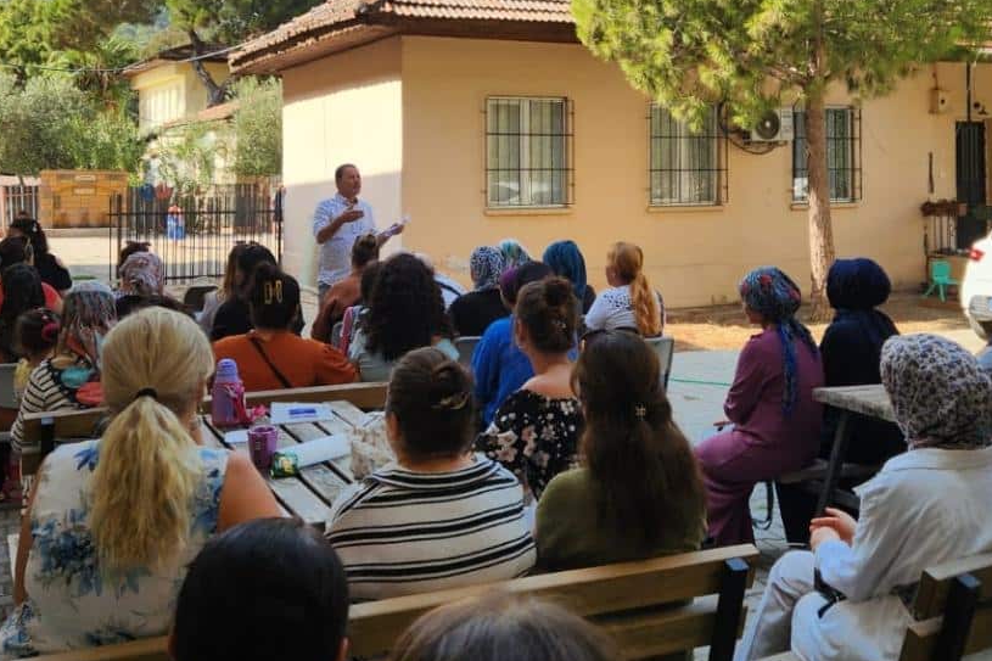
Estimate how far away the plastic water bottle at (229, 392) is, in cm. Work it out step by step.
Endpoints: (220, 359), (231, 427)
Physical size ≈ 25.5 cm
Size in pixels = sqrt((231 - 220)^2 + (427 - 359)^2) = 69 px
Focal length ≈ 1380 px
Distance from the camera = focal length * physical size / size in pixels = 1380 * 25.5 / 69 = 510.0 cm
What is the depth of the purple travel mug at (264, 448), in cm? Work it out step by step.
Endpoints: (265, 423), (265, 473)
Physical size ≈ 16.7 cm
Size in pixels = 473 - 423 = 50 px
Distance from the camera = focal length * physical size / size in pixels = 1380 * 16.7 / 50 = 460.9 cm
